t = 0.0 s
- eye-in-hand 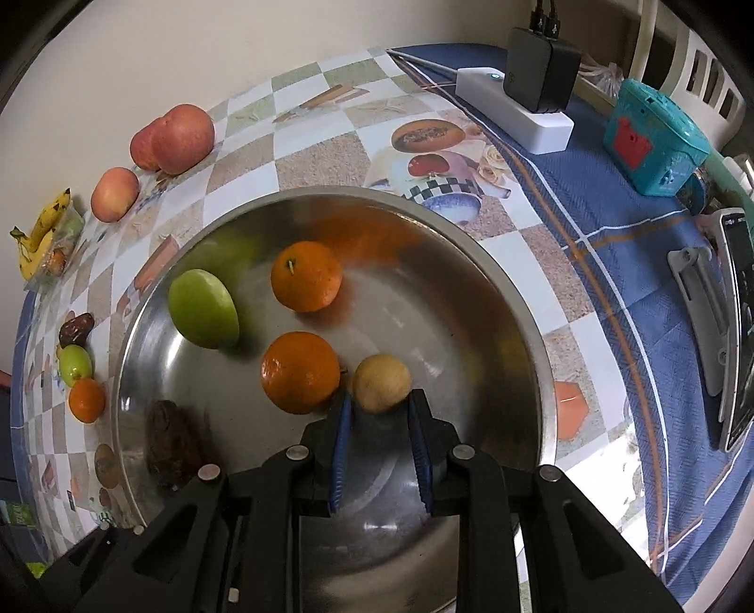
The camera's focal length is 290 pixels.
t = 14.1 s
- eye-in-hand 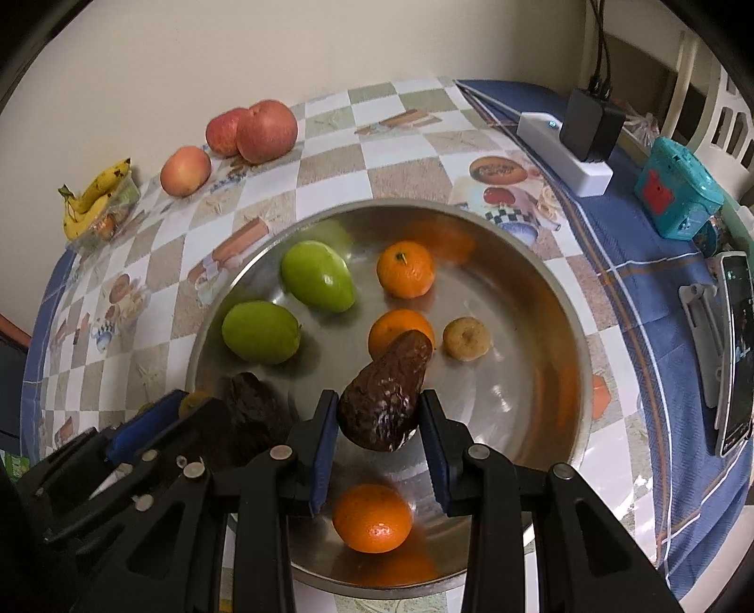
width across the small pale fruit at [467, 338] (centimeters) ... 2.6
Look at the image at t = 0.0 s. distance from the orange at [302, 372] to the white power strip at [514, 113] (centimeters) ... 23.0
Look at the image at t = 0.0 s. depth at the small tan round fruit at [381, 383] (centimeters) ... 11.9
